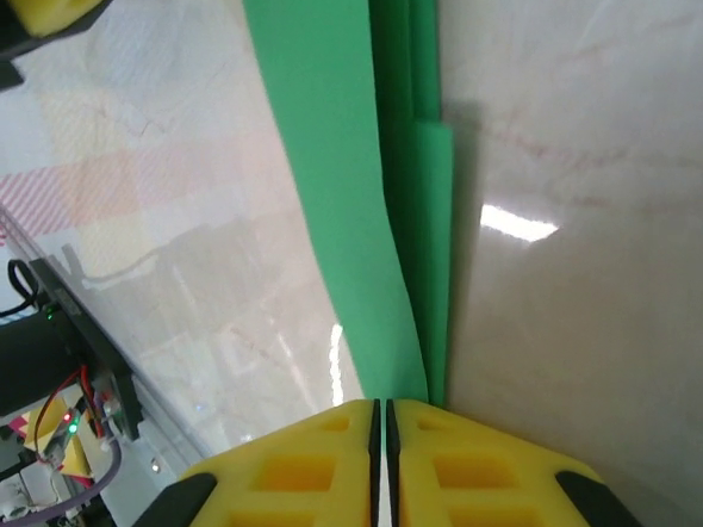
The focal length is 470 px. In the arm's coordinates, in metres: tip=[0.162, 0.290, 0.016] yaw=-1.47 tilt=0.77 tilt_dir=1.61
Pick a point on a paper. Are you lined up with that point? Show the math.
Paper: pixel (334, 137)
Going straight down, the gripper lands at: (411, 400)
Gap right in the image ≈ -0.013 m
Gap up in the image ≈ 0.055 m
Image right, in the arm's axes = (cos(yaw), sin(yaw)) = (cos(-1.47), sin(-1.47)) = (0.101, -0.995)
Image up, in the arm's axes = (-sin(yaw), cos(yaw)) = (0.995, 0.101)
Move = gap right * image right + gap up * image up = -0.013 * (0.101, -0.995) + 0.055 * (0.995, 0.101) = (0.053, 0.018) m
Target = tip + move = (0.162, 0.290) + (0.053, 0.018) = (0.215, 0.308) m
Length of the move = sqrt(0.053^2 + 0.018^2) = 0.056 m
Lined up (within 0.02 m)? 0.056 >= 0.02, so no
